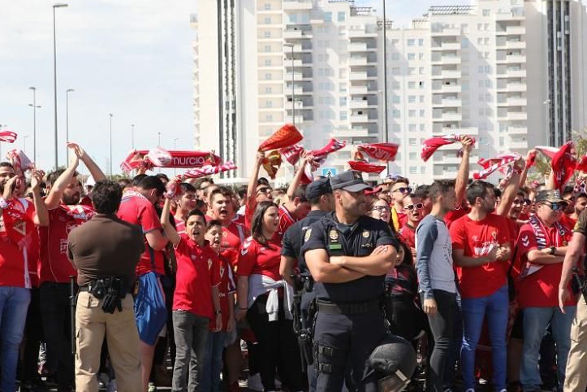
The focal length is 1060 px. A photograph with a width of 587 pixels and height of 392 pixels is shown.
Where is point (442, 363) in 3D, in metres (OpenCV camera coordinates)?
(1.34, 1.49, 9.51)

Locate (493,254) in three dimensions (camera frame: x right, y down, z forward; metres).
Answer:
(1.85, 0.54, 9.86)

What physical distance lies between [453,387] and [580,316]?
1.33 m

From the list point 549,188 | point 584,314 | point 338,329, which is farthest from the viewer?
point 549,188

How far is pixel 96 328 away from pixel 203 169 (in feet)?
10.4

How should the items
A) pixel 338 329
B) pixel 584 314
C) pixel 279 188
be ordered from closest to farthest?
pixel 338 329 < pixel 584 314 < pixel 279 188

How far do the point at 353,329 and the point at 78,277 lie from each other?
7.90 ft

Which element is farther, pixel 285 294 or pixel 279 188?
pixel 279 188

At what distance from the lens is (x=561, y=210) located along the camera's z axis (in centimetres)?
1024

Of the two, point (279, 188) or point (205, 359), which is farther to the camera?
point (279, 188)

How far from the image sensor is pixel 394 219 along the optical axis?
469 inches

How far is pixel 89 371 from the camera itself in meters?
8.07

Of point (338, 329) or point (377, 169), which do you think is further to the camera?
point (377, 169)

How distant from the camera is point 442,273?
9592mm

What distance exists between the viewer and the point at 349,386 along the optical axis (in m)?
7.11

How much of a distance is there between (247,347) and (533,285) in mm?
3159

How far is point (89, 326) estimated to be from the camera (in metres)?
8.12

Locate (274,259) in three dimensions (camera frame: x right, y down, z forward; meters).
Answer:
(-0.17, 0.59, 9.84)

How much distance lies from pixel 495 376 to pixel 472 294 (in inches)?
32.6

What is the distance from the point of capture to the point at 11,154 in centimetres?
972

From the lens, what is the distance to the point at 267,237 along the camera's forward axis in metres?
9.91

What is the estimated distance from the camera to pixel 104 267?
803 cm

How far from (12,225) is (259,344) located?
2.51 metres
